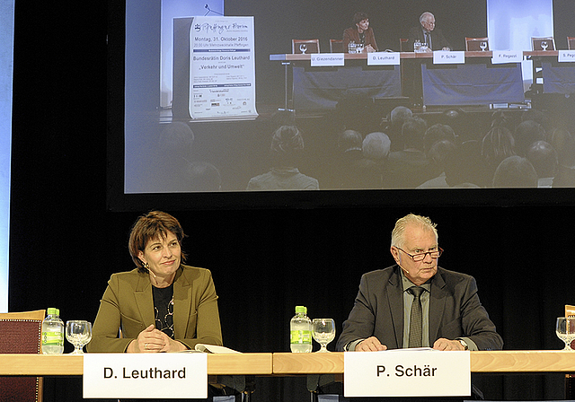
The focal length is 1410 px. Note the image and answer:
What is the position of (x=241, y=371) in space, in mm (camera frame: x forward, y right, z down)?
(3627, -119, 441)

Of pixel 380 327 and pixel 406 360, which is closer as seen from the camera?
pixel 406 360

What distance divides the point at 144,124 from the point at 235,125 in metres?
0.58

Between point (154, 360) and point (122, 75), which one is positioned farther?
point (122, 75)

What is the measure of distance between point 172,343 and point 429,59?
406cm

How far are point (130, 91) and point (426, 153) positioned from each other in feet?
6.09

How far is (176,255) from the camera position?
5391mm

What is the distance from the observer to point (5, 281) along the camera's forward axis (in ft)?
30.2

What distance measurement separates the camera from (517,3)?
827 cm

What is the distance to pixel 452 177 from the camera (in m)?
8.19

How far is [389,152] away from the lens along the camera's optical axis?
8258mm

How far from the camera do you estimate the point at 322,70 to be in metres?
8.38

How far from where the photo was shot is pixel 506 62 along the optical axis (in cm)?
819

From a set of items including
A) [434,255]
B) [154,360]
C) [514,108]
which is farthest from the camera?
[514,108]

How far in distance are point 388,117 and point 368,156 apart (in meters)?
0.26

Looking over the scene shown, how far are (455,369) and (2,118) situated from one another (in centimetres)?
634

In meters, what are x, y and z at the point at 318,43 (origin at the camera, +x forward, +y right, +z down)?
(8.40, 0.18, -0.94)

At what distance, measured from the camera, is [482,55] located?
27.0 ft

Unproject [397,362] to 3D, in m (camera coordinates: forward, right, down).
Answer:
(3.52, 0.28, 0.40)

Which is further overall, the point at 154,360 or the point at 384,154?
the point at 384,154

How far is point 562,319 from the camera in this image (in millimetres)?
4234

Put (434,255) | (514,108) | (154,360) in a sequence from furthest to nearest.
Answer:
(514,108), (434,255), (154,360)

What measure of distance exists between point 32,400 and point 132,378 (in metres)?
1.48
